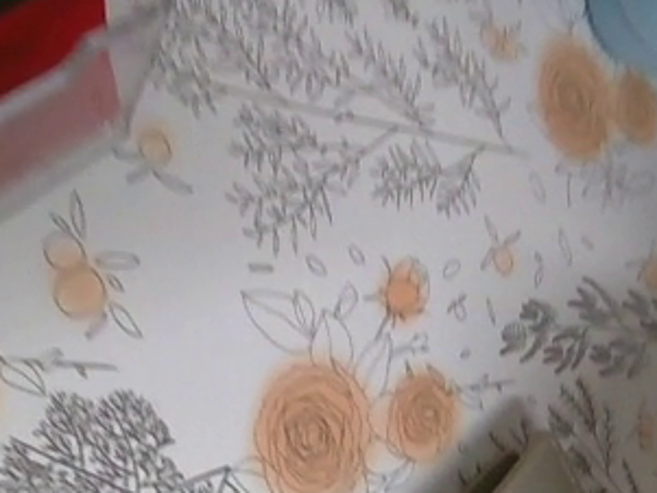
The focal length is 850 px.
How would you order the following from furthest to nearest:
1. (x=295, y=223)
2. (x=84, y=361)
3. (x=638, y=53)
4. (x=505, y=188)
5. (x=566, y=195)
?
(x=638, y=53)
(x=566, y=195)
(x=505, y=188)
(x=295, y=223)
(x=84, y=361)

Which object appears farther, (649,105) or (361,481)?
(649,105)

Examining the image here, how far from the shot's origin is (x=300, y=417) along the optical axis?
23.1cm

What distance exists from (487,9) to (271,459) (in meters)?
0.175

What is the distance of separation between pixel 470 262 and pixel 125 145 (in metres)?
0.125

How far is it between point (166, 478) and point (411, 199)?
117 millimetres

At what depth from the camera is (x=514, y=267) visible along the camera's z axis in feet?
0.972

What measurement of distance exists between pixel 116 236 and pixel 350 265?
7.4 cm

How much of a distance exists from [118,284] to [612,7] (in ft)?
0.742

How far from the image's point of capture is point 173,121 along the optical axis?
220mm

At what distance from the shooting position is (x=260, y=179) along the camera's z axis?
0.235 metres

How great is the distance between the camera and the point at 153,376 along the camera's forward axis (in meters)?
0.206

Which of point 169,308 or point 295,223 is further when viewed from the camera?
point 295,223

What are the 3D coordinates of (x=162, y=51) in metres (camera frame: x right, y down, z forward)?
(-0.043, -0.050, 0.221)

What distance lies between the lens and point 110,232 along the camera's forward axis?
204mm

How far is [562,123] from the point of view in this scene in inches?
12.74

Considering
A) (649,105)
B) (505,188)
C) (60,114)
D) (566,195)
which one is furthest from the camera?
(649,105)

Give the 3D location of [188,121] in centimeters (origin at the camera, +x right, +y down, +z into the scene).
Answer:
(-3.7, -3.2, 22.2)

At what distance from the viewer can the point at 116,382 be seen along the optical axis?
199mm

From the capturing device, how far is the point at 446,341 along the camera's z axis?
0.271m

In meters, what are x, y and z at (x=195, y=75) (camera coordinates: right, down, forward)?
(-0.035, -0.045, 0.226)

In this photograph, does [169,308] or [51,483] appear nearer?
[51,483]

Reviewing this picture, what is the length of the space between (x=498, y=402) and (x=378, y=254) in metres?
0.068
